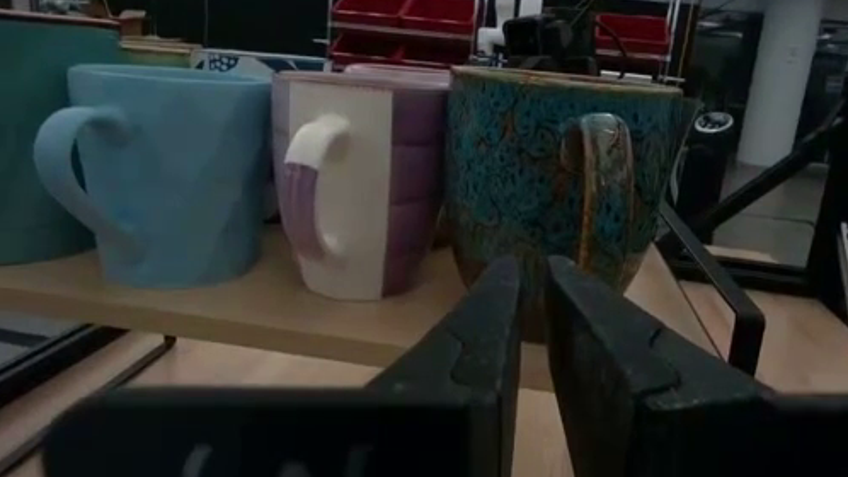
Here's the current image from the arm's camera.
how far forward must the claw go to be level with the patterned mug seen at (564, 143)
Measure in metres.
~0.088 metres
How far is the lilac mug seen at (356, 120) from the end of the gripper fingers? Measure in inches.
~5.6 inches
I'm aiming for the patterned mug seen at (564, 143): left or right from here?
Right
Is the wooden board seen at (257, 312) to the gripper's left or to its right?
Left
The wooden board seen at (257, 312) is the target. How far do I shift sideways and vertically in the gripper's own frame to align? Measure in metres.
Left: 0.113 metres, then down: 0.078 metres
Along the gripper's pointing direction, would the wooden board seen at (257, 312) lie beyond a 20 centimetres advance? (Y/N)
N
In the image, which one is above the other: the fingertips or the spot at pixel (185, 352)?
The fingertips
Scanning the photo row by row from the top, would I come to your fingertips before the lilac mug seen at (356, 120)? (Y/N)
N
